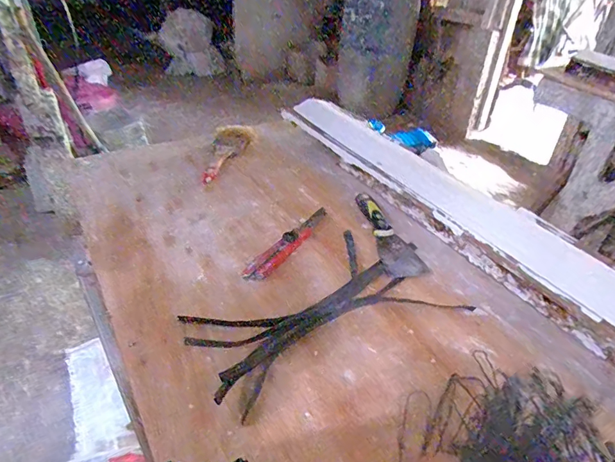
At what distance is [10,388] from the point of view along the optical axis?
4.112 ft

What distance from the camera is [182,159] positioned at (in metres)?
0.801

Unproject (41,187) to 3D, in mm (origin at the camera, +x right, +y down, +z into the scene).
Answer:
(-1179, -194, 1859)

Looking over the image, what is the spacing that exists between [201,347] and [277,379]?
0.301ft

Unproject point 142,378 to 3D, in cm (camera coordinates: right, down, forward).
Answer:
(-16.8, 15.0, 42.3)

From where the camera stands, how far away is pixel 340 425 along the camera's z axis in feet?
1.314

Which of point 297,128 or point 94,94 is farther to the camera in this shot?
point 94,94

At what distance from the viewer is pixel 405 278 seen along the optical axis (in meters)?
0.565

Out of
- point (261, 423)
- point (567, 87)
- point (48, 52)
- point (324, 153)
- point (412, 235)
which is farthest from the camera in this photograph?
point (48, 52)

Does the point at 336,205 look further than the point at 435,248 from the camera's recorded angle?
Yes

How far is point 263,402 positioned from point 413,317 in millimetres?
211

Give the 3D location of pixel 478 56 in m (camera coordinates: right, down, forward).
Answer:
(0.972, -0.992, 2.496)

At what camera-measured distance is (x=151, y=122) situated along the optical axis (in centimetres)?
242.4

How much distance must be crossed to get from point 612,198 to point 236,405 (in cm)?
128.8

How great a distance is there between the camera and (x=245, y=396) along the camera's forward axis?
16.25 inches

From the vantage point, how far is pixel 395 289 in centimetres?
55.0

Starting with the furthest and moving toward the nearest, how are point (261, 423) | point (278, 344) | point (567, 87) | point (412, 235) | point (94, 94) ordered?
point (94, 94) → point (567, 87) → point (412, 235) → point (278, 344) → point (261, 423)

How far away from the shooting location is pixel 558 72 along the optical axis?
1.298 metres

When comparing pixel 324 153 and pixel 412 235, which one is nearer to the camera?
pixel 412 235

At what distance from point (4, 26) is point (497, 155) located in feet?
8.387

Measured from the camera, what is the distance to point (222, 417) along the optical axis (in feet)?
1.300

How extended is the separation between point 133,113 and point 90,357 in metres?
1.456

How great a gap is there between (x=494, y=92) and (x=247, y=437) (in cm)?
263.6
